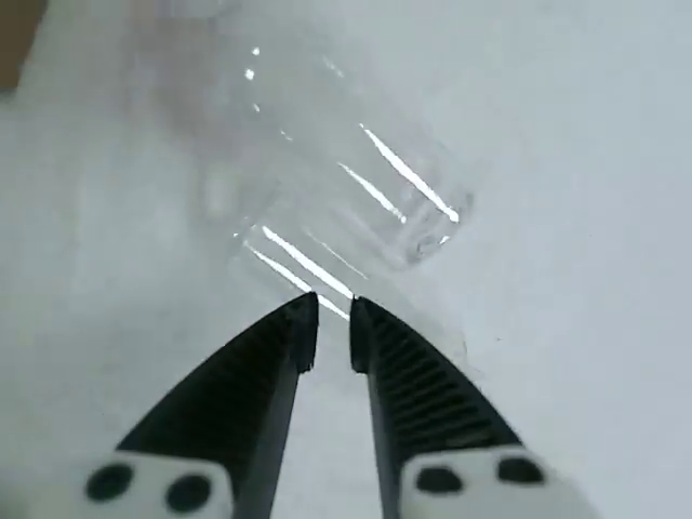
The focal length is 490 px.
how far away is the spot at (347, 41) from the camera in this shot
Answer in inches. 7.0
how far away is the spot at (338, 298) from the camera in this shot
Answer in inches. 7.8
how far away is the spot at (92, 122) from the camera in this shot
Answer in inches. 6.8
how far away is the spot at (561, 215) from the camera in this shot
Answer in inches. 7.9
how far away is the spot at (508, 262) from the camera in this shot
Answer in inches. 8.0
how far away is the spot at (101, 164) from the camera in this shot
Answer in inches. 7.0
